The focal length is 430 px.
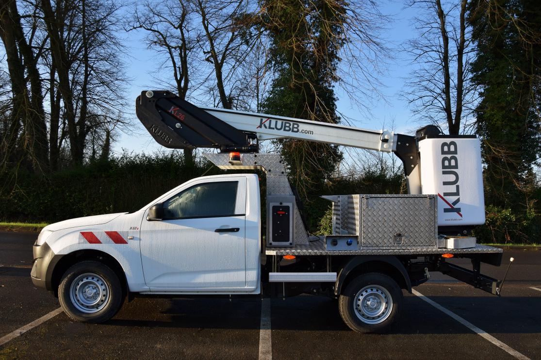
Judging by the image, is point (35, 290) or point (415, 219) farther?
point (35, 290)

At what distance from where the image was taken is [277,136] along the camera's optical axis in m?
6.71

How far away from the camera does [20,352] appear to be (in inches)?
188

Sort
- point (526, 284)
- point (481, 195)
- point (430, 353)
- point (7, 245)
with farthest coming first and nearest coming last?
point (7, 245) → point (526, 284) → point (481, 195) → point (430, 353)

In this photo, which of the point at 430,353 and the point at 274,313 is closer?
the point at 430,353

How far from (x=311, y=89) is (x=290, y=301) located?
26.5ft

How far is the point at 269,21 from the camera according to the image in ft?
45.1

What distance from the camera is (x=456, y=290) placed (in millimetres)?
8430

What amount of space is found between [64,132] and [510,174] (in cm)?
2012

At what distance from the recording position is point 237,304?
709 cm

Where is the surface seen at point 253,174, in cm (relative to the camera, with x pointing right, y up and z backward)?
(-23, 7, -590)

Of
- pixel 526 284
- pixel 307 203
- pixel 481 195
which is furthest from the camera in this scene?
pixel 307 203

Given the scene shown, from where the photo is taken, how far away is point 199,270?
5.57 meters

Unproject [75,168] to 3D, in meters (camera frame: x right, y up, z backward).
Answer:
(-8.65, 0.52, -19.28)

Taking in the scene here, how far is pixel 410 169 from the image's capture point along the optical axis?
6527 millimetres

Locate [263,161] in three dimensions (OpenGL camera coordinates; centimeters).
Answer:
(-10, 27, -620)

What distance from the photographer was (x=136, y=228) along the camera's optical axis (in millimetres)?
5652

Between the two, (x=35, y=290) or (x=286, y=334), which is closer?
(x=286, y=334)

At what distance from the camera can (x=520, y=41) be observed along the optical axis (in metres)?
16.4

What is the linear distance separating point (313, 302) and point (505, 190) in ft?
41.4

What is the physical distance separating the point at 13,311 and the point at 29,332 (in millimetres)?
1042

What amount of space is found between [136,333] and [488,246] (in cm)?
493

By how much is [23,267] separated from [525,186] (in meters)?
16.5
